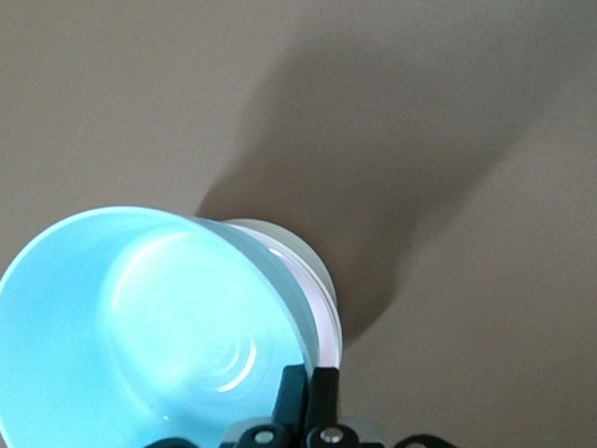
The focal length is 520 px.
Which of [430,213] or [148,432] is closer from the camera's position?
[148,432]

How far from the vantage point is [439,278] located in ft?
0.885

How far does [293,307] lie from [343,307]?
5.18 inches

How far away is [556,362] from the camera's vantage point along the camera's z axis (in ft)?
0.876

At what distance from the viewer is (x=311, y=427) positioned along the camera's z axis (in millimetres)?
125

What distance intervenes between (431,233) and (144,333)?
0.477 ft

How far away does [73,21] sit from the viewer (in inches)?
10.72

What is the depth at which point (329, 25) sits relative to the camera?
0.245m

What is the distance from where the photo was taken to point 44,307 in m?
0.185

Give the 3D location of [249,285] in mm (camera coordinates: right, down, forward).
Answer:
(-18, 23, 201)

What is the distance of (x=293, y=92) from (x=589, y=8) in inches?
5.62

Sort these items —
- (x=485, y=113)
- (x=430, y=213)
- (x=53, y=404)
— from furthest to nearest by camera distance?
(x=430, y=213) → (x=485, y=113) → (x=53, y=404)

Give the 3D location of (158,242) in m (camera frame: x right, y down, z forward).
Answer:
(-0.053, 0.007, 0.203)

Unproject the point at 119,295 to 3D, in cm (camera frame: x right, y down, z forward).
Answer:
(-7.0, 2.8, 20.8)

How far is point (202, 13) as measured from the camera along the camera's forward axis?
0.258 metres

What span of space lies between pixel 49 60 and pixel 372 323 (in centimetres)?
22.3

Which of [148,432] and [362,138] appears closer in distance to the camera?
[148,432]

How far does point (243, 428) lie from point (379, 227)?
154 millimetres

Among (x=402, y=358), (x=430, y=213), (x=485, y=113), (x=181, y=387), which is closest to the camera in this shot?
(x=181, y=387)

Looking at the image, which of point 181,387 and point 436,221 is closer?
point 181,387

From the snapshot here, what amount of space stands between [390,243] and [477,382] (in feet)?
0.307

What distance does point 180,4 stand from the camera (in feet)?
0.850

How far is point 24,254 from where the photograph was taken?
0.542ft
